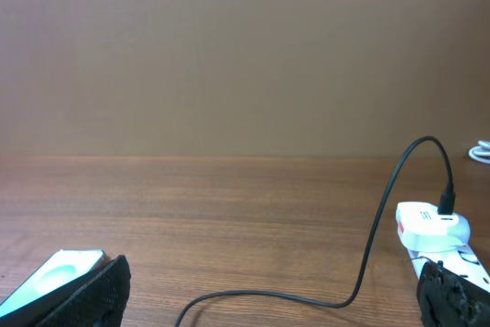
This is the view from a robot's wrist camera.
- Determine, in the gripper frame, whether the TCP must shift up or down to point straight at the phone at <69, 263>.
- down
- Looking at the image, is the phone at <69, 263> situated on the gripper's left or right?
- left
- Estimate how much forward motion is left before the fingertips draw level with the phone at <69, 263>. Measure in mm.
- roughly 204 mm
